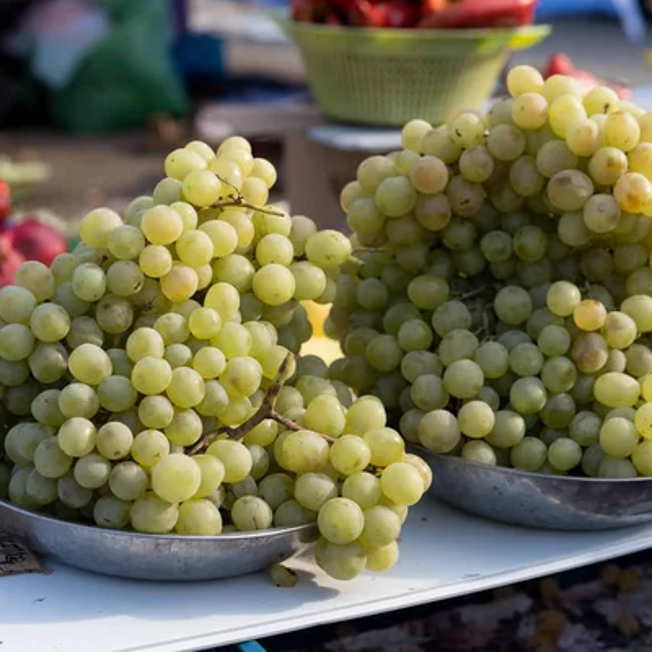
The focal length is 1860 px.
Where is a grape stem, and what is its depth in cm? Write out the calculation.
Pixel: (258, 414)
Endpoints: (189, 453), (294, 357)
Size in the image = sqrt((294 - 189)^2 + (453 - 357)^2) = 142 px
Actual size ≈ 9.0 cm
Depth = focal length * actual size / size in the image = 1860 * 9.0 / 142 = 117.9 cm
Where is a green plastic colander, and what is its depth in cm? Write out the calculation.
Pixel: (405, 69)
Endpoints: (310, 72), (548, 33)
Size in the image = sqrt((548 - 310)^2 + (72 - 33)^2) = 241 px
Actual size ≈ 27.0 cm
Depth = focal length * actual size / size in the image = 1860 * 27.0 / 241 = 208.4 cm
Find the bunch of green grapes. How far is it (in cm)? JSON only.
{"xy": [171, 378], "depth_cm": 115.8}
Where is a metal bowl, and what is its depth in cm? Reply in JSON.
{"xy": [144, 546], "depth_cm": 115.1}
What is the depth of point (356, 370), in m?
1.294
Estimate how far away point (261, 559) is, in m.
1.173
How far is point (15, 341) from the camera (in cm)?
117.7
